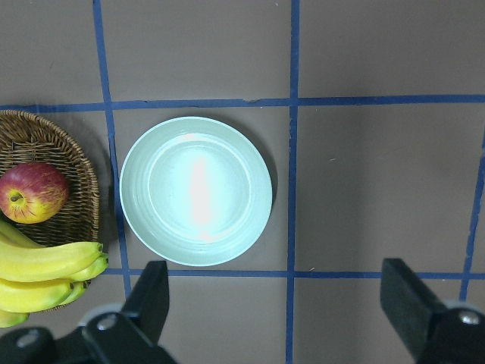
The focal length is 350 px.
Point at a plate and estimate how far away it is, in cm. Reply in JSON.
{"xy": [195, 192], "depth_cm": 47.0}
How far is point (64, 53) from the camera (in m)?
0.45
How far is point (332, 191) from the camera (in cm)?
46.6
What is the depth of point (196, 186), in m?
0.47
